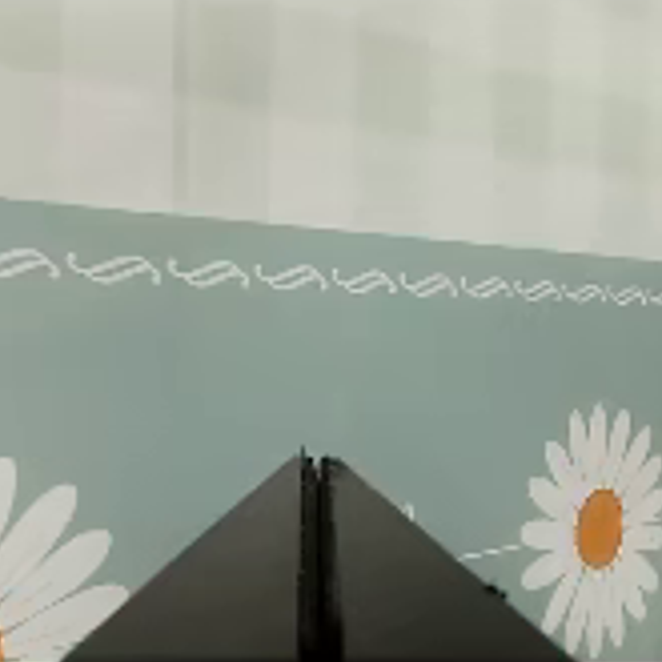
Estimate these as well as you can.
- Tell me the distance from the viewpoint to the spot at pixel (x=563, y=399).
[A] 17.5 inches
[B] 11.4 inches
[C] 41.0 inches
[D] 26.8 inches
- [A] 17.5 inches
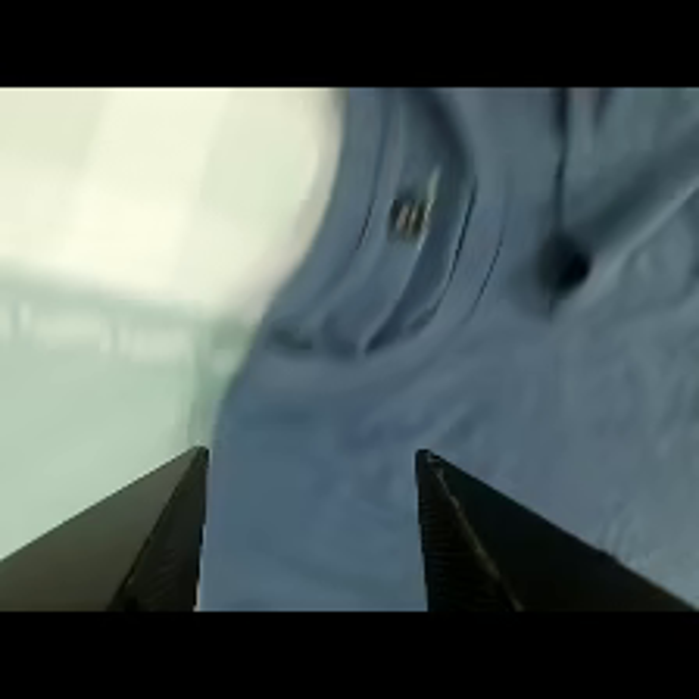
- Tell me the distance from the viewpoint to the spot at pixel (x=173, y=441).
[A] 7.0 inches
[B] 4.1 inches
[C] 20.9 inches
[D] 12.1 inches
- [D] 12.1 inches
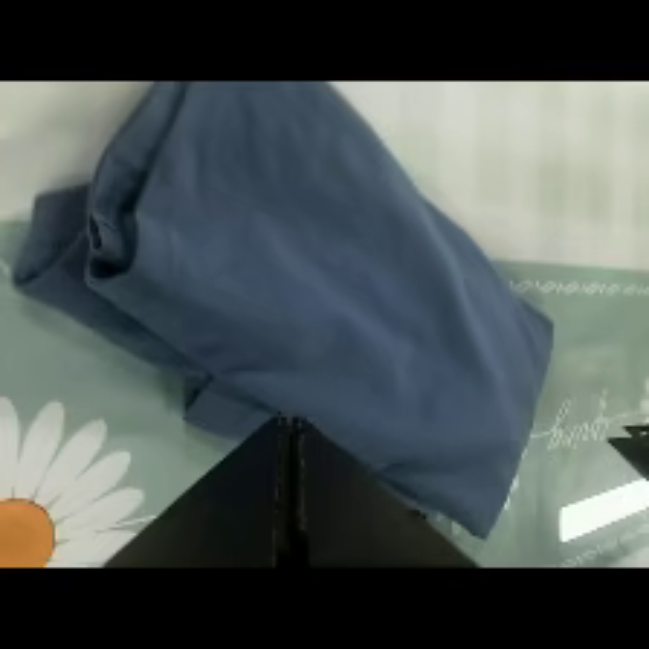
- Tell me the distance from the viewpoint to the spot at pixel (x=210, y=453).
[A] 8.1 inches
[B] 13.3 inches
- [B] 13.3 inches
